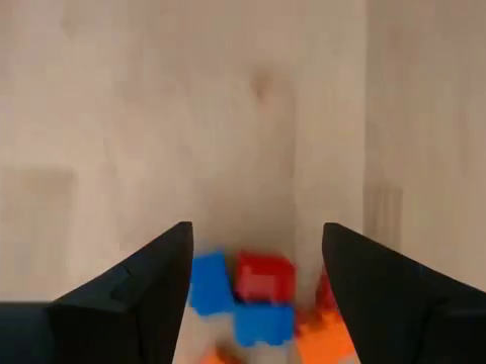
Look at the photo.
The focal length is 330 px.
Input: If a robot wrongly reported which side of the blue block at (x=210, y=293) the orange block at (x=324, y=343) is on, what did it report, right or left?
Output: left
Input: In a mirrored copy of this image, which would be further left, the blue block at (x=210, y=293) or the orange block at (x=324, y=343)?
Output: the orange block
